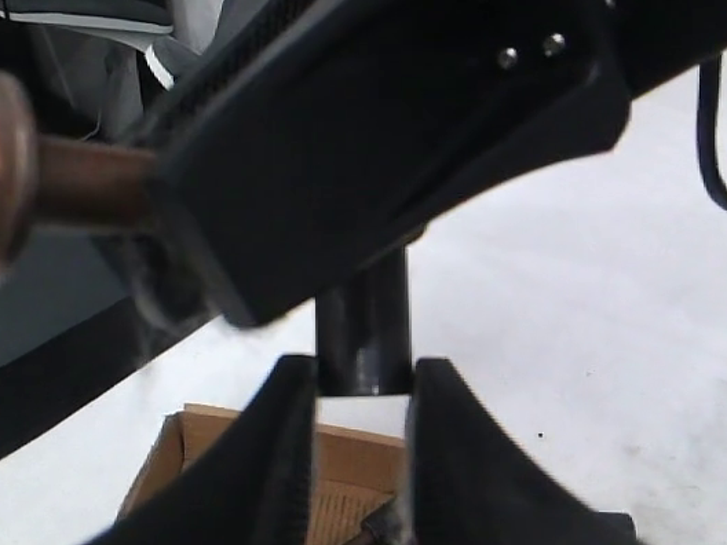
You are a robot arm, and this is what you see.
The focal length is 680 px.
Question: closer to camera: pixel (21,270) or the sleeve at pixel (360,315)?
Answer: the sleeve at pixel (360,315)

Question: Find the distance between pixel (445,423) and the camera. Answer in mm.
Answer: ~94 millimetres

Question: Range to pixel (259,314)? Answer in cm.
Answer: ~8.0 centimetres

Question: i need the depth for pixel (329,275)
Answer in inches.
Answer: ~3.3 inches

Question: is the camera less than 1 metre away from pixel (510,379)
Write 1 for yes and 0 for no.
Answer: 1

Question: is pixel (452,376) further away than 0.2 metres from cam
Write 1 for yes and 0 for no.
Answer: 0

